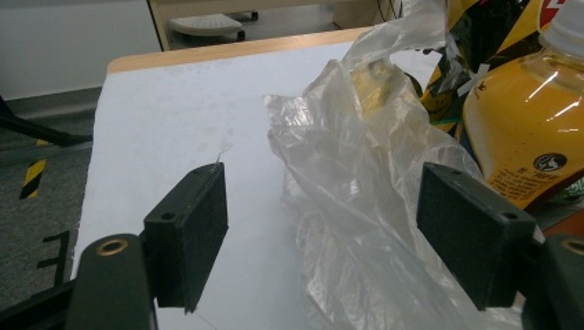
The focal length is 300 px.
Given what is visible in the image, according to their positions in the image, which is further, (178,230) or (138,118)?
(138,118)

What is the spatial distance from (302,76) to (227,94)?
0.101m

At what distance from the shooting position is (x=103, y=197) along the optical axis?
0.243 m

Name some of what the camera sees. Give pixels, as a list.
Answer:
- clear plastic bag [345, 180]

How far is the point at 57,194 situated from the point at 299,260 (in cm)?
110.1

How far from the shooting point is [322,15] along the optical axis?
2133mm

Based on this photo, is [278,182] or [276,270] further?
[278,182]

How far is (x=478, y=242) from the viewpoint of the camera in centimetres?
7.2

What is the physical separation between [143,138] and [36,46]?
1.246 m

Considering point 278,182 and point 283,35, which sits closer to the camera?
point 278,182

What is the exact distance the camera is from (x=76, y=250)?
213 mm

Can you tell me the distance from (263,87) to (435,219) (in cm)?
31.0

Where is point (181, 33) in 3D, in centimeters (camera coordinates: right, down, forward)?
(-68.2, -80.7, 182.3)

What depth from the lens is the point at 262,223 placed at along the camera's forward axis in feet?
0.759

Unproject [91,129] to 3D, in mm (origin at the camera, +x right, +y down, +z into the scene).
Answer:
(-808, -142, 1195)

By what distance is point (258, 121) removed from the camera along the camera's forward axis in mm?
320

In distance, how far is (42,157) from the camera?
1096 mm

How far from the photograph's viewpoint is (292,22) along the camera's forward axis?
2023 mm
